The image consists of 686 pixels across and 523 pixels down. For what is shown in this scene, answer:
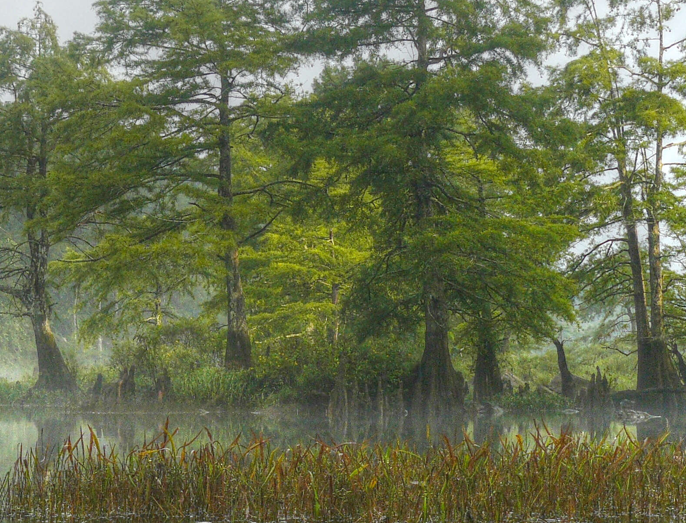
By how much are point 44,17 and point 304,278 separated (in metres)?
13.3

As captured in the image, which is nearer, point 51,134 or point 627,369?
point 51,134

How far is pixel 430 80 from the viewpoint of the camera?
73.2 feet

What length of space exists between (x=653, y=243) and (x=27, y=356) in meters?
48.0

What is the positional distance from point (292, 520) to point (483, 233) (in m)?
14.2

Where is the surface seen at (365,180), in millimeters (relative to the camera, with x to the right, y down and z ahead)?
(487, -1793, 23331)

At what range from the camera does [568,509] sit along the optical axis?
8.32 m

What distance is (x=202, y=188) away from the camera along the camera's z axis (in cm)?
3111

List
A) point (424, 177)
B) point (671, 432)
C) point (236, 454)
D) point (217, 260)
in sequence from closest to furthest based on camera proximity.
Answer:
point (236, 454), point (671, 432), point (424, 177), point (217, 260)

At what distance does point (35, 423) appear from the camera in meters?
21.7

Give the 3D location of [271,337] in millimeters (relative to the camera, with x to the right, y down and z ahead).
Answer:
(-2086, 2204, 30146)

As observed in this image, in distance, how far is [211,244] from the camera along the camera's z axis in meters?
25.2

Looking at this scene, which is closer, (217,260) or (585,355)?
(217,260)

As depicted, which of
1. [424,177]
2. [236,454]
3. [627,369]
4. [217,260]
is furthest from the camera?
[627,369]

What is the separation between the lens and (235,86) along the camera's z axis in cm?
2710

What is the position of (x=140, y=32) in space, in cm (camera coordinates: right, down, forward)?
(-529, -598, 2709)

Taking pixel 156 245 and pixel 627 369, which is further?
pixel 627 369

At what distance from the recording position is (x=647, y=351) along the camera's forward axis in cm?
2687

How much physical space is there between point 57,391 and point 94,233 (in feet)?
15.6

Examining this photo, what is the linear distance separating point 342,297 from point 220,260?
4.41 metres

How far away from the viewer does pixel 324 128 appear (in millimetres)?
23908

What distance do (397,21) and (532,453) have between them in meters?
17.2

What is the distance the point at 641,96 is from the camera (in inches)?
1088
